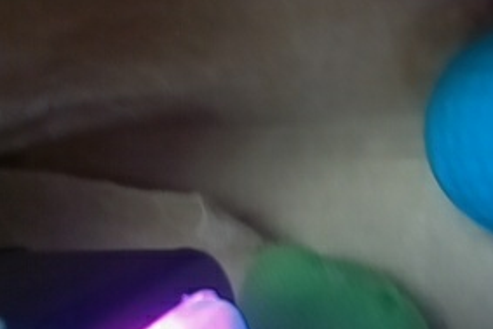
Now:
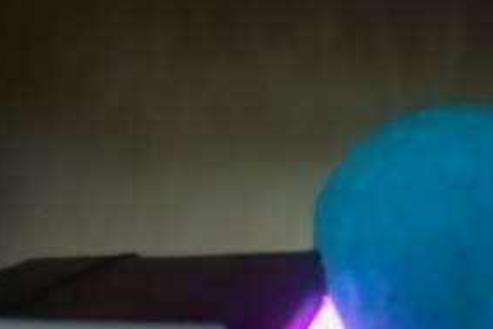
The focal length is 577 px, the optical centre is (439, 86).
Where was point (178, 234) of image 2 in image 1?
[334, 147]
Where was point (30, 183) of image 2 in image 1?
[230, 123]
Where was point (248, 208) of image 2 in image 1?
[378, 127]
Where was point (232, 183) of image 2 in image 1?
[366, 112]
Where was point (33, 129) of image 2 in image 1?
[229, 87]
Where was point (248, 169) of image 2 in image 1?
[376, 102]
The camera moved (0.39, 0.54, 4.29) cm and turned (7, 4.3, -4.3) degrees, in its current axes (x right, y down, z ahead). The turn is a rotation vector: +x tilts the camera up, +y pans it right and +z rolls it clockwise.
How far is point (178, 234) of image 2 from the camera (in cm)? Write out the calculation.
Match in image 1: (334, 147)
Lens distortion: small
With the camera's turn undone = (334, 147) rotated by (-7, -4.3, 4.3) degrees = (279, 211)
Disparity in x = 279 - 178 = 101 px
Pixels from centre = 279 - 439 = -160 px
Depth = (focal length * move right - pixels from centre * move ahead) / disparity = (577 * 0.39 - (-160) * 4.29) / 101 = (225.03 - (-686.4)) / 101 = 911.43 / 101 = 9.0 cm
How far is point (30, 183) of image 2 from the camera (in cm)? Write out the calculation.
Match in image 1: (230, 123)
Lens distortion: too large to triangulate
Estimated depth ~ 8.7 cm
